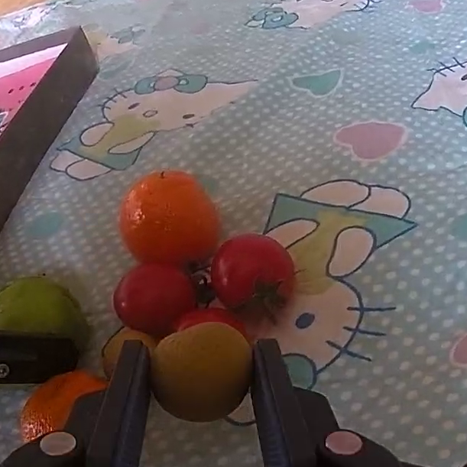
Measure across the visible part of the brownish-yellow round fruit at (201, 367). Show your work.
True size ≈ 2.4 cm
Endpoints: (201, 324), (201, 421)
Apparent size = 421 - 324 = 97 px
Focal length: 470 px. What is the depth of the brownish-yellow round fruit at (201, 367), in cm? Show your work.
Distance = focal length · true size / apparent size = 470 · 2.4 / 97 = 11.6 cm
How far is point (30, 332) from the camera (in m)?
0.155
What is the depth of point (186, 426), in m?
0.151
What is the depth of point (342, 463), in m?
0.069
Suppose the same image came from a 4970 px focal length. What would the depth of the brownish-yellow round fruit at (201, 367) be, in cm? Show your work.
Distance = focal length · true size / apparent size = 4970 · 2.4 / 97 = 123.0 cm
